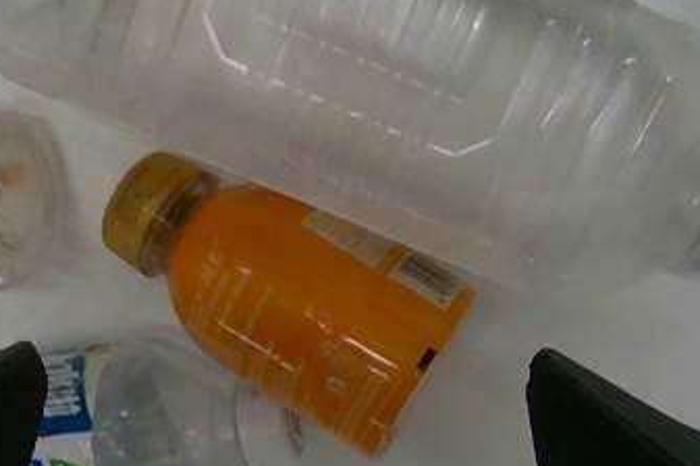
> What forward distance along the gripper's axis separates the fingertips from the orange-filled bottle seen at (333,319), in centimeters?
5.6 centimeters more.
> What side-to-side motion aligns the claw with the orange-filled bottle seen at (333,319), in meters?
Approximately 0.010 meters right.
